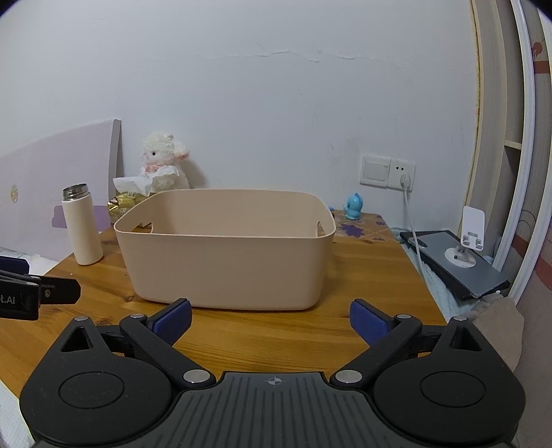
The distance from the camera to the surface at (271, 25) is 54.9 cm.
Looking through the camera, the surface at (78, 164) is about 71.9 cm away.
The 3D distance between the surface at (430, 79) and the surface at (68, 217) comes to 98.2 cm.
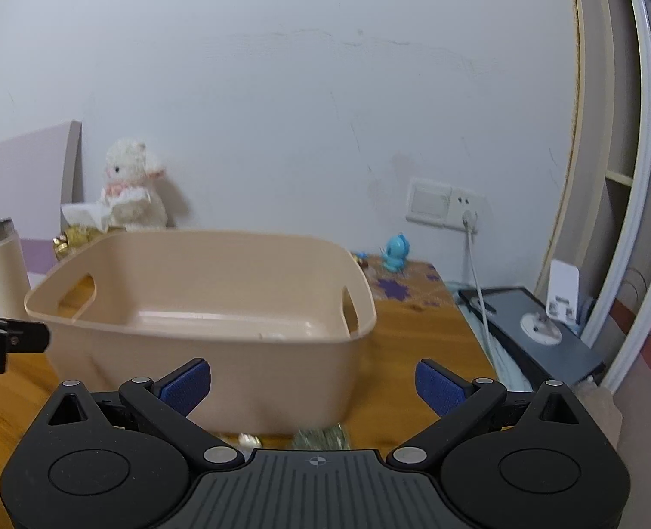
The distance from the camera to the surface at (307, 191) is 65.6 cm.
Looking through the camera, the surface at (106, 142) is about 60.5 cm away.
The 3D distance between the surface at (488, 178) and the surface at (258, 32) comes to 57.5 cm.
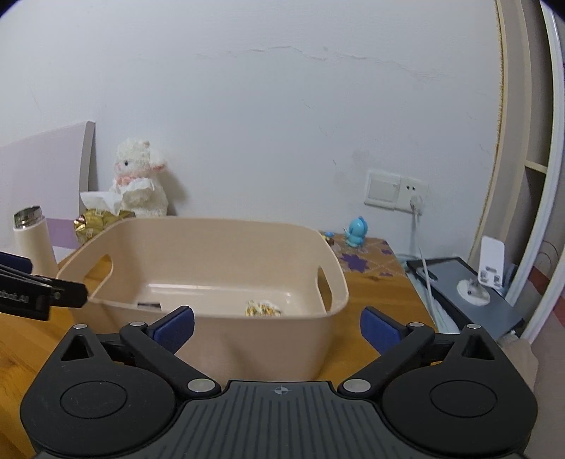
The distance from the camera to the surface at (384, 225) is 68.1 cm.
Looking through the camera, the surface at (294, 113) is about 57.5 cm away.
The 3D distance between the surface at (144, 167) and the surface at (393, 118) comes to 62.1 cm.
